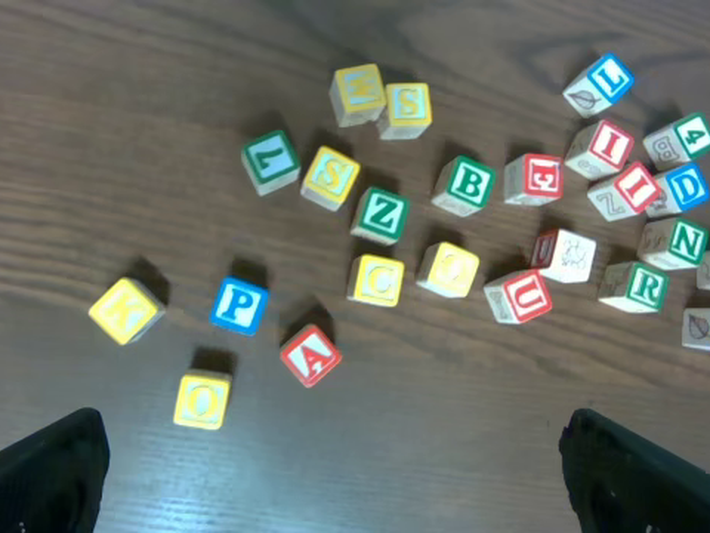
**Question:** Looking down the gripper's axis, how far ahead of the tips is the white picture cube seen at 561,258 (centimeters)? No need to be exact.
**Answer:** 24 centimeters

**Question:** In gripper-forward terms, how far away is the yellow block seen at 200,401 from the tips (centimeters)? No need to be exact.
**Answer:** 16 centimeters

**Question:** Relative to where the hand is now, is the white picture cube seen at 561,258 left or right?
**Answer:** Right

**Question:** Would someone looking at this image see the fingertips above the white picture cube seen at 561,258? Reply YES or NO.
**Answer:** NO

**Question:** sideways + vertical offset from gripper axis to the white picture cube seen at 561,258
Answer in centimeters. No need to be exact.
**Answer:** 16 centimeters to the right, then 7 centimeters down

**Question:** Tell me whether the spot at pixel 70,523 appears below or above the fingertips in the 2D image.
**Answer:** Below

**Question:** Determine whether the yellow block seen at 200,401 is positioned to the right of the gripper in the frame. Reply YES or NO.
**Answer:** NO

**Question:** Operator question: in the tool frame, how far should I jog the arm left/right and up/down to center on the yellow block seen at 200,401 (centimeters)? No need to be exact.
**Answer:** 8 centimeters to the left, then 13 centimeters down

